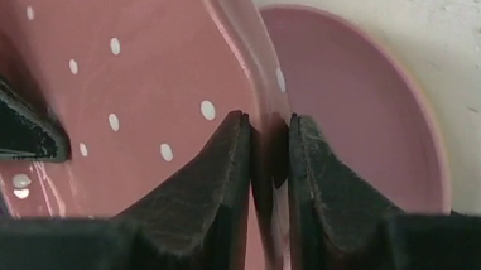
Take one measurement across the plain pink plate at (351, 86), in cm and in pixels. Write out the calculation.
Physical span ≈ 14.3 cm
Edge pixels: (270, 6), (450, 196)
Apparent span = √((450 − 270)² + (196 − 6)²) = 262 px
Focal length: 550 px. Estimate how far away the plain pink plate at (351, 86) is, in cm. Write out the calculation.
Depth = focal length × physical span ÷ apparent span = 550 × 14.3 ÷ 262 = 30.0 cm
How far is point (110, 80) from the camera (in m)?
0.201
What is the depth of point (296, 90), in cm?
34.2
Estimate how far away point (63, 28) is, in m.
0.214
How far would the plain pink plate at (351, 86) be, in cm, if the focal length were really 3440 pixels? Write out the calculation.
Depth = focal length × physical span ÷ apparent span = 3440 × 14.3 ÷ 262 = 187.8 cm
